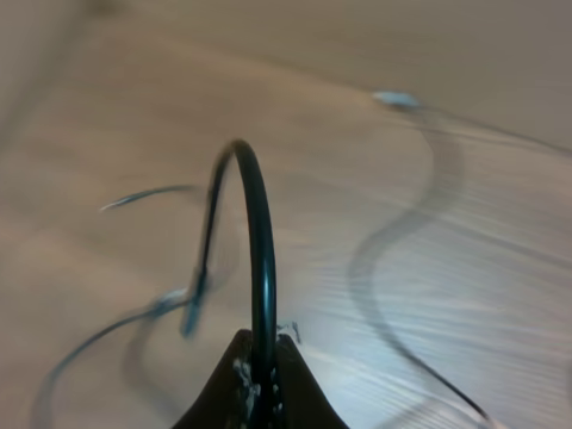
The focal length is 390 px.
Estimate how far from the lens pixel [280, 41] is. (Unit: metres) 0.593
Which is further into the scene, pixel [395, 126] or pixel [460, 343]? pixel [395, 126]
Where along the depth axis is pixel [520, 216], counting from the camera, in metres? 0.523
Can you measure pixel [47, 297] to pixel [505, 107], in metres? 0.659
What distance is pixel [234, 206] from the camera at, in metres? 0.523
